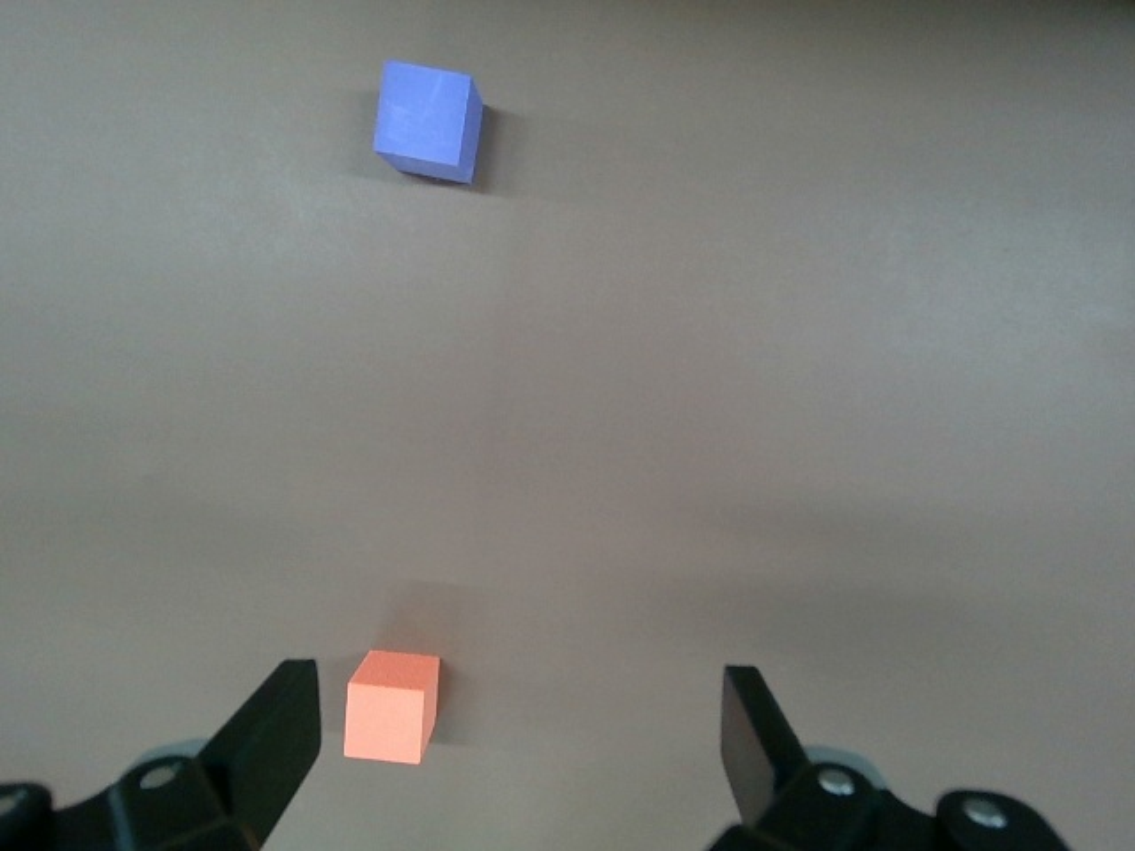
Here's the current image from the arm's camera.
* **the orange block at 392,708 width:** 6.9 centimetres.
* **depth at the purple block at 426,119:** 46.1 centimetres.
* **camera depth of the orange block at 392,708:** 53.0 centimetres.
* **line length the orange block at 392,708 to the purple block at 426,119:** 43.3 centimetres.
